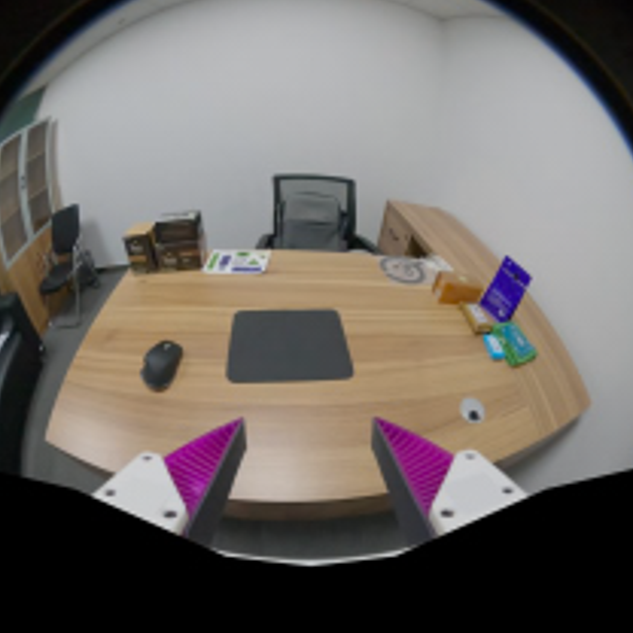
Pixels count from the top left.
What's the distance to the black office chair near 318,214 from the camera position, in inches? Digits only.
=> 47.0
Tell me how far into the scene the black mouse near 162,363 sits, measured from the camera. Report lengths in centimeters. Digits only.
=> 44.7
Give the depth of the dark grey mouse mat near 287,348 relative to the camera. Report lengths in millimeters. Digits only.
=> 562
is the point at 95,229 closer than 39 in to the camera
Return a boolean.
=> false
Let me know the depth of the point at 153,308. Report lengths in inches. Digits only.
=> 24.0
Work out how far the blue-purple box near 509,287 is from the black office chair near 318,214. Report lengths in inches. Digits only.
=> 34.8
